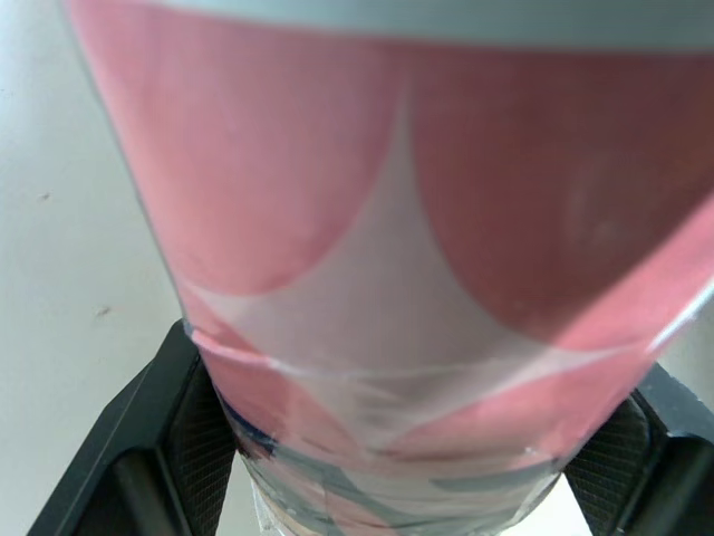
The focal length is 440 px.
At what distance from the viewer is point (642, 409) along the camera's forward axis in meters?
0.06

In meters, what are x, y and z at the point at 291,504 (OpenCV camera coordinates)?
(-0.011, 0.038, 0.071)

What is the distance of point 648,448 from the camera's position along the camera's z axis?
0.206 feet

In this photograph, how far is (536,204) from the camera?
2.07 inches

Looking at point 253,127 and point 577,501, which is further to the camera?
point 577,501

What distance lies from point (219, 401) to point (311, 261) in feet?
0.09

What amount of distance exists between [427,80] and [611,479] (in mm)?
67

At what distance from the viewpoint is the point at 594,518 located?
0.07m

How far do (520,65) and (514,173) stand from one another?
0.096 ft

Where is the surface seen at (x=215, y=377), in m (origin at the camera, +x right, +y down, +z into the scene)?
(-0.022, 0.017, 0.068)

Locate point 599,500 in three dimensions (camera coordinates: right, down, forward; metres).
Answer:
(0.036, 0.035, 0.064)

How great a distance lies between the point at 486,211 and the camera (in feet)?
0.17

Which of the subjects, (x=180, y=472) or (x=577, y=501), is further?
(x=577, y=501)

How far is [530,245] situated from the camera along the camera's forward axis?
0.05 m

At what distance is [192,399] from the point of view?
6.5 cm

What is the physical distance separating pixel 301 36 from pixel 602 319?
7.2 cm

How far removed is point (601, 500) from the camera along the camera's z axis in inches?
2.55

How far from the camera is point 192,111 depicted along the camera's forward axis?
69 millimetres

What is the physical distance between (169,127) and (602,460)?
0.09 metres

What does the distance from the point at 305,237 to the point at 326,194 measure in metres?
0.01
